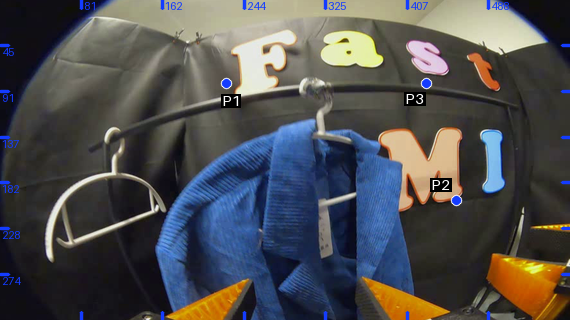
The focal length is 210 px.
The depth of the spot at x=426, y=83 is fifty-nine centimetres.
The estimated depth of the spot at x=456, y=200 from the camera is fifty-three centimetres.
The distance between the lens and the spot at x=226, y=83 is seventy-one centimetres.
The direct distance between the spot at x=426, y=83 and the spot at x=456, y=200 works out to fifty-one centimetres.
